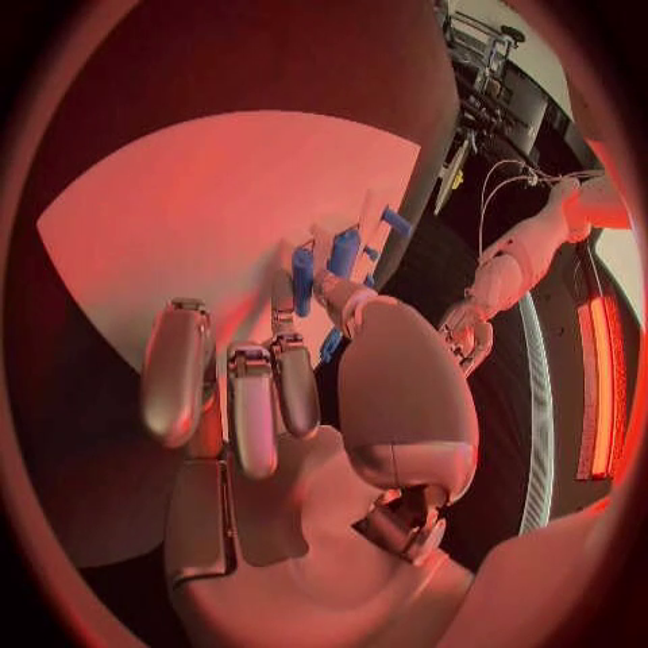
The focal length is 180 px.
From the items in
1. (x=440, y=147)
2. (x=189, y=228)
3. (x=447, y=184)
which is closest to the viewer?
(x=189, y=228)

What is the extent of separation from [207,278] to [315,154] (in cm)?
9.0

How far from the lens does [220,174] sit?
0.064 meters

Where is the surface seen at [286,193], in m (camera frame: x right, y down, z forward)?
(-0.020, -0.063, 0.099)

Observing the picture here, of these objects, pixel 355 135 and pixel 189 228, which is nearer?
pixel 189 228

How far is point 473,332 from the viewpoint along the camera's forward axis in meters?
0.287

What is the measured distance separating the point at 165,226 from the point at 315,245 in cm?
9.7

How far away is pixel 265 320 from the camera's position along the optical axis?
152mm

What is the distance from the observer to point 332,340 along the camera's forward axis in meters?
0.362

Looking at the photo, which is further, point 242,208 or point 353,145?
point 353,145

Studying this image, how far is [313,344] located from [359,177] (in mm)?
218

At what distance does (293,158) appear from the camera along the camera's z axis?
8.8cm

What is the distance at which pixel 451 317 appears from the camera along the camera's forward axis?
33.5 centimetres

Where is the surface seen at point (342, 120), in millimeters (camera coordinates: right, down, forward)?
(15, -111, 95)

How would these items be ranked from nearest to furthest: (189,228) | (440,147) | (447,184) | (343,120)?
(189,228) < (343,120) < (440,147) < (447,184)

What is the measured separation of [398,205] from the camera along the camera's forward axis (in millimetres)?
282

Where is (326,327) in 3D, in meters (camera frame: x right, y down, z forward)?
(0.010, 0.007, 0.310)

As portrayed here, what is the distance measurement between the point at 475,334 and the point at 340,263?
0.330m

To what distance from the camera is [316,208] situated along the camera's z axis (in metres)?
0.128

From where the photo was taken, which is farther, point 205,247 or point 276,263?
point 276,263

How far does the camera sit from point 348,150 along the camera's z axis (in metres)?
0.117

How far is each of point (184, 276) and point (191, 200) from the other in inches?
1.17

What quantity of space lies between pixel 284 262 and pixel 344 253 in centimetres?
4.8
